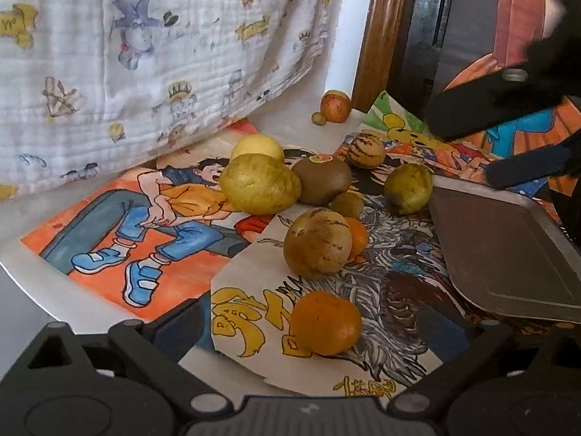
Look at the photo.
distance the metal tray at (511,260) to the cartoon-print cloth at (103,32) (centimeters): 43
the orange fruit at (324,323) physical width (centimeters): 4
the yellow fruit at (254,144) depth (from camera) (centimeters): 33
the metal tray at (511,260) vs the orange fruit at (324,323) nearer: orange fruit
